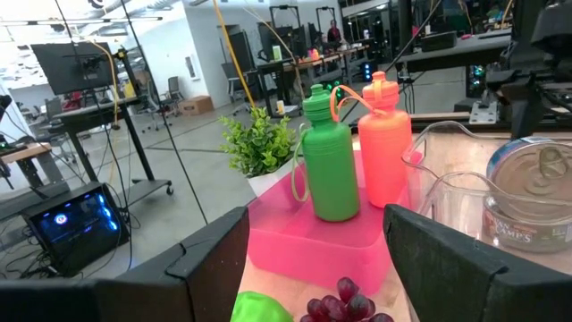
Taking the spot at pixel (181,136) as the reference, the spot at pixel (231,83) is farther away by 2.6ft.
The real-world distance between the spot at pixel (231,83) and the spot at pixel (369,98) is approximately 18.0ft.
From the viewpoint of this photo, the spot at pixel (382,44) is 15.6ft away.
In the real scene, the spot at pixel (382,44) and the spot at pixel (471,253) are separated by 17.5ft, point to point.
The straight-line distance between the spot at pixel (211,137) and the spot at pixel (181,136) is 2.5ft.
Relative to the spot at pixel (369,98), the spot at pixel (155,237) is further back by 5.7ft.
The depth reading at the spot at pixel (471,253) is 0.2ft.
